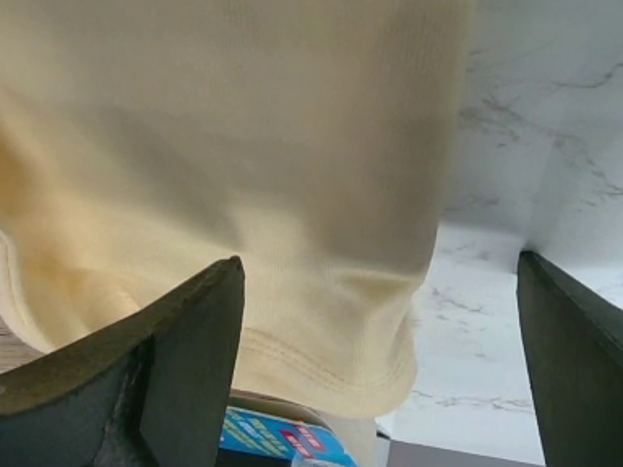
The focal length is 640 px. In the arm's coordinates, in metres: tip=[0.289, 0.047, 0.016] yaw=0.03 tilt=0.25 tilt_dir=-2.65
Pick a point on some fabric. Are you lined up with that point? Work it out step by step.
Fabric: at (161, 21)
Going straight down, the gripper lands at: (378, 265)
Gap right in the image ~ -0.036 m
Gap up in the image ~ 0.064 m
Image right, in the arm's axes = (cos(yaw), sin(yaw)) = (cos(0.03), sin(0.03)) = (1.000, 0.030)
Image up, in the arm's axes = (-sin(yaw), cos(yaw)) = (-0.030, 1.000)
Move = gap right * image right + gap up * image up = -0.036 * (1.000, 0.030) + 0.064 * (-0.030, 1.000) = (-0.038, 0.063) m
Target = tip + move = (0.289, 0.047) + (-0.038, 0.063) = (0.251, 0.110) m
Length of the move = sqrt((-0.038)**2 + 0.063**2) = 0.074 m
Lined up (within 0.02 m)? 0.074 >= 0.02, so no
